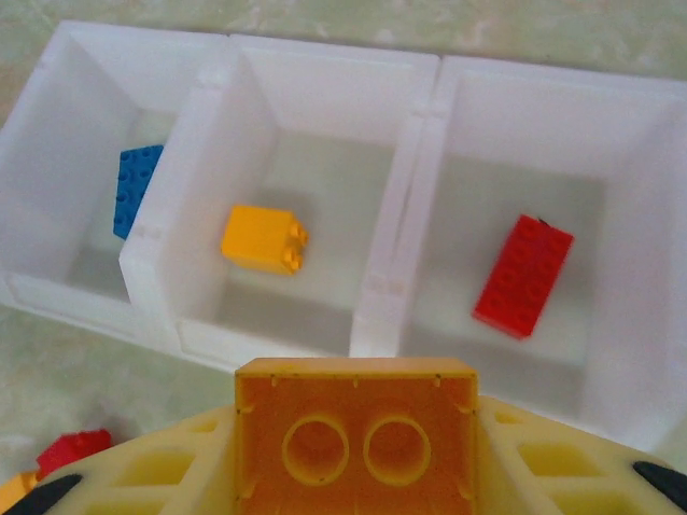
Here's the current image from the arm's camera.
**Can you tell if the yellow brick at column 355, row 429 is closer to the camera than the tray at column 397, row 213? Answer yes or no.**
yes

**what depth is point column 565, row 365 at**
23.0 centimetres

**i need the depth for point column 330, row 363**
8.8 centimetres

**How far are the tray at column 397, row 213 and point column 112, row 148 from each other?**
24.1 centimetres

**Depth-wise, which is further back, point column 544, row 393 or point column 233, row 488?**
point column 544, row 393

